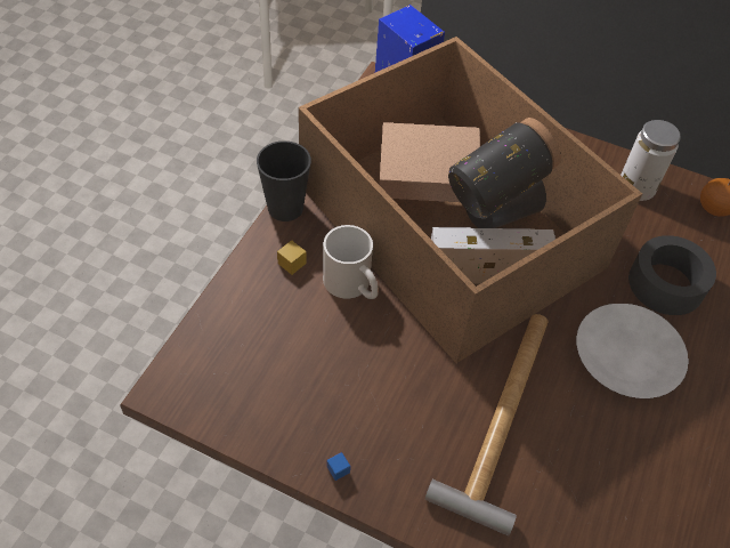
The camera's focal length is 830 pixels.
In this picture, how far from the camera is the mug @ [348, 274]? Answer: The mug @ [348, 274] is at a depth of 1.18 m.
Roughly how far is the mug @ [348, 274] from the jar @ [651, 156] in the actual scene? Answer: As the crow flies, the mug @ [348, 274] to the jar @ [651, 156] is 0.51 m.
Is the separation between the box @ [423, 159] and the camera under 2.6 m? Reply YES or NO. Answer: YES
